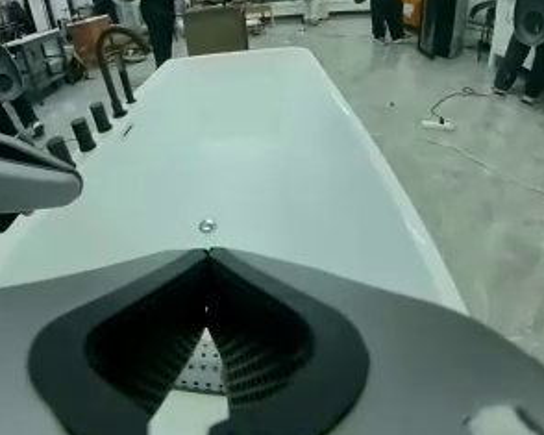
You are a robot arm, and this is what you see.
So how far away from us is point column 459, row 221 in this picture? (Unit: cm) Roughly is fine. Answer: Its depth is about 117 centimeters.
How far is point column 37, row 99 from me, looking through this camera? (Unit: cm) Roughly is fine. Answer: 230 centimeters from the camera.
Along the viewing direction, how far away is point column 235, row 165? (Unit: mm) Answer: It's about 1301 millimeters away.
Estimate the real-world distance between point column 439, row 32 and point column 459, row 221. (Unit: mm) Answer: 2384 millimeters
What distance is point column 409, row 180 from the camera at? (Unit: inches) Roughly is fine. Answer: 54 inches.
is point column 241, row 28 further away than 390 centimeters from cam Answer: No
